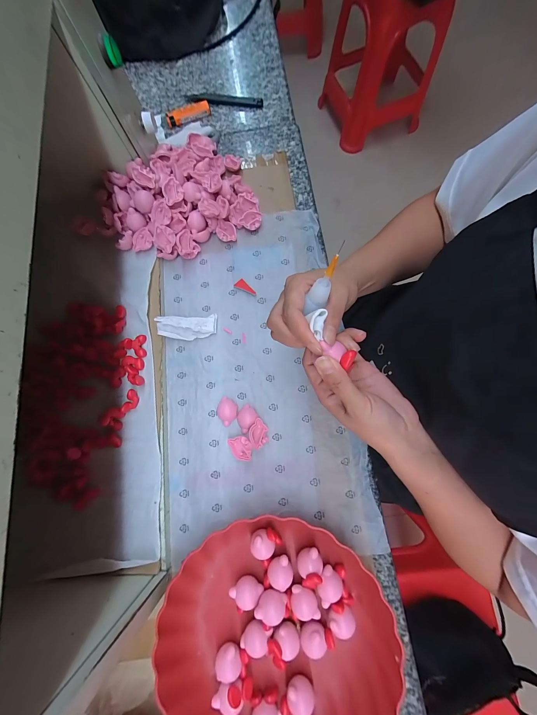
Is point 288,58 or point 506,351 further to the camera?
point 288,58

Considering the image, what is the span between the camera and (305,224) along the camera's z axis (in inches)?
16.46

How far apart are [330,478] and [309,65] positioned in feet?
7.989

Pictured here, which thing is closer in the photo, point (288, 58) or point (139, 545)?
point (139, 545)

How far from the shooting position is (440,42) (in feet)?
3.882

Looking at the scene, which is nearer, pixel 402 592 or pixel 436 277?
pixel 436 277

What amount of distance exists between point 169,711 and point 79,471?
0.855 feet

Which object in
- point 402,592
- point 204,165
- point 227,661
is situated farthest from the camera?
point 402,592

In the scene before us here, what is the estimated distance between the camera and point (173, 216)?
0.386 meters

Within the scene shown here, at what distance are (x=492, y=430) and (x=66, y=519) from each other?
44.6 centimetres

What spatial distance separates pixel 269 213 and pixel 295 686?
59.4 cm

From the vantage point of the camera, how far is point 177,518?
0.334 metres

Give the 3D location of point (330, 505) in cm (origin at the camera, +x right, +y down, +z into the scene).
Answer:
(7.6, 18.1, 32.4)

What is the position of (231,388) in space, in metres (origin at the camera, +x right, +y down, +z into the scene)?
(-0.052, 0.043, 0.364)

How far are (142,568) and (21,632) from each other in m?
0.110

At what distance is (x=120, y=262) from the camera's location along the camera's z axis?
15.79 inches

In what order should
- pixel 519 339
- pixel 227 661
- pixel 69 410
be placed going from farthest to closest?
pixel 69 410 → pixel 227 661 → pixel 519 339

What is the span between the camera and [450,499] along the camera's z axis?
0.237 meters

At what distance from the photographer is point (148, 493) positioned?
1.082ft

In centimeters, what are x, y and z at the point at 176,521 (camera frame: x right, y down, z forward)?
(-11.5, 20.7, 33.3)

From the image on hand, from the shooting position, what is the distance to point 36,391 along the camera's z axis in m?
0.350

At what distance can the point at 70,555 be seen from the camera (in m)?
0.310

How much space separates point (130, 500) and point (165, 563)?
0.285ft
